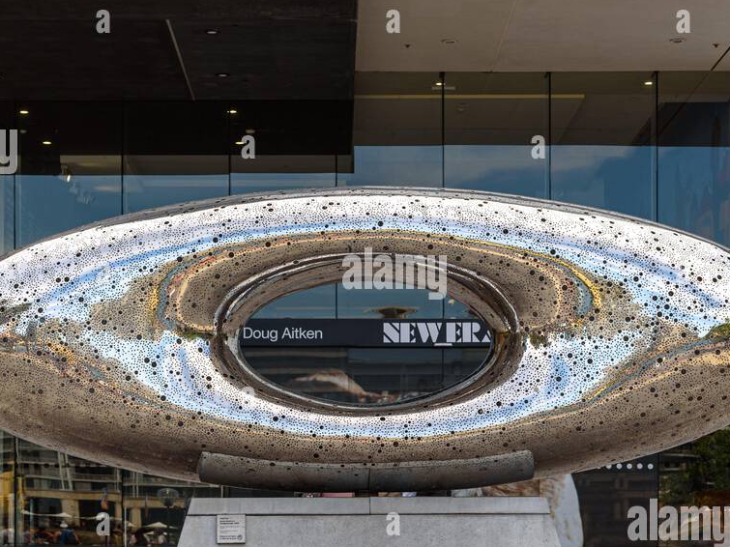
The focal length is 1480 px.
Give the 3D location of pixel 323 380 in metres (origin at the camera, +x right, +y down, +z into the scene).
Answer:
(-0.60, 1.55, 21.45)

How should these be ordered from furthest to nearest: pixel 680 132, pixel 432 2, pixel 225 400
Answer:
pixel 680 132 → pixel 432 2 → pixel 225 400

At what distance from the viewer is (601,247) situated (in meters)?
9.55

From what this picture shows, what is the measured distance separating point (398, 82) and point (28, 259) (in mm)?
13180

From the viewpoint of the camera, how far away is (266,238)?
9.52m

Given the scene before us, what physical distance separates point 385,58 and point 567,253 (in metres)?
12.1

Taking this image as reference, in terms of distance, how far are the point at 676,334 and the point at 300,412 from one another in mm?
2469

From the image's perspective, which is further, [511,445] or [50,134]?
[50,134]

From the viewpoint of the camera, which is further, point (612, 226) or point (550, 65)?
point (550, 65)

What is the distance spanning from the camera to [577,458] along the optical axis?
9.82 meters

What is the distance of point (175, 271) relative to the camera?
949 centimetres

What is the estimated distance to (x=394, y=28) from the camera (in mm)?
19808

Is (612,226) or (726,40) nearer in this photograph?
(612,226)

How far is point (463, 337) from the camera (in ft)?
71.3

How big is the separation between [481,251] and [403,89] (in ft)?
42.5

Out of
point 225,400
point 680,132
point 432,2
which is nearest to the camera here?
point 225,400

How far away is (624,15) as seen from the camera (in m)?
19.2

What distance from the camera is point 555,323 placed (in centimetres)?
957

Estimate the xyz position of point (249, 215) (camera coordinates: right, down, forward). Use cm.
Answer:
(-74, -38, 959)

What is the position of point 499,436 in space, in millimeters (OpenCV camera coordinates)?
(873, 1058, 9558)

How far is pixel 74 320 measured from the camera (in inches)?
369

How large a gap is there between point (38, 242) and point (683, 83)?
1443cm

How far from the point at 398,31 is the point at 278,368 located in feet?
17.1
